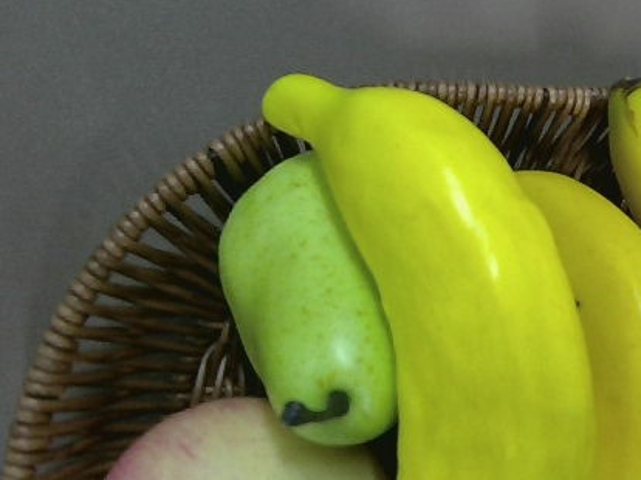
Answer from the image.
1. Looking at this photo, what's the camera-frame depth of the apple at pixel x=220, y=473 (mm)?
164
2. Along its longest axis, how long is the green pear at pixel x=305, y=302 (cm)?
6.7
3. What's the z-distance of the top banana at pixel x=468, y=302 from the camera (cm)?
13.6
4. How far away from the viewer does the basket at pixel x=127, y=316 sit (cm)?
19.8
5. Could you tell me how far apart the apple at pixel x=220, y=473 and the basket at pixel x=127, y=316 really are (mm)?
56
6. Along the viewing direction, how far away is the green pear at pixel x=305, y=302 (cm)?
15.7
